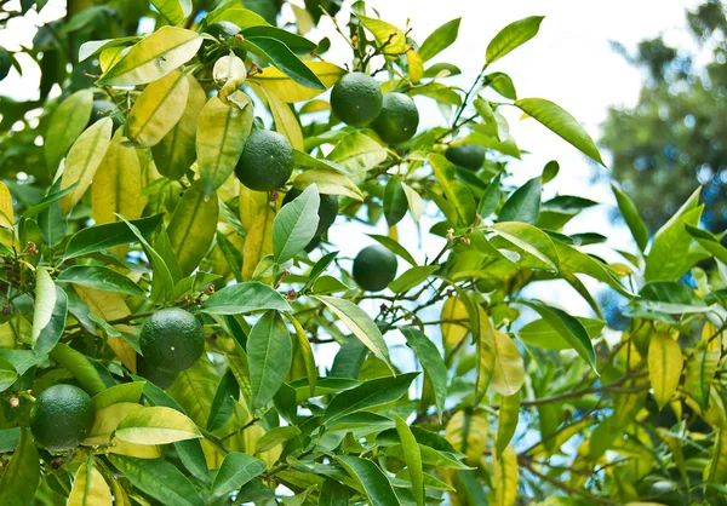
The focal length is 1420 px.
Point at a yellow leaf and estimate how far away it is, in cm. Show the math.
Pixel: (181, 136)
Endpoints: (167, 177), (199, 84)
Span in the image = √((199 − 167)² + (177 − 84)²) = 98 px
Actual span ≈ 8.6 cm
Depth = focal length × actual span ÷ span in the image = 1420 × 8.6 ÷ 98 = 124.6 cm
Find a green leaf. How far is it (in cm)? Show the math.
Pixel: (154, 57)
Endpoints: (99, 84), (199, 34)
Span in the image = √((199 − 99)² + (84 − 34)²) = 112 px
Actual span ≈ 9.1 cm
Depth = focal length × actual span ÷ span in the image = 1420 × 9.1 ÷ 112 = 115.4 cm
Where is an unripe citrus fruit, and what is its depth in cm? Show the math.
Pixel: (61, 418)
Endpoints: (45, 448), (78, 387)
Span in the image = √((78 − 45)² + (448 − 387)²) = 69 px
Actual span ≈ 5.4 cm
Depth = focal length × actual span ÷ span in the image = 1420 × 5.4 ÷ 69 = 111.1 cm
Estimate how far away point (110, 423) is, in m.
1.125
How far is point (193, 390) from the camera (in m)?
1.294
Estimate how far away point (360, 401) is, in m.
1.201
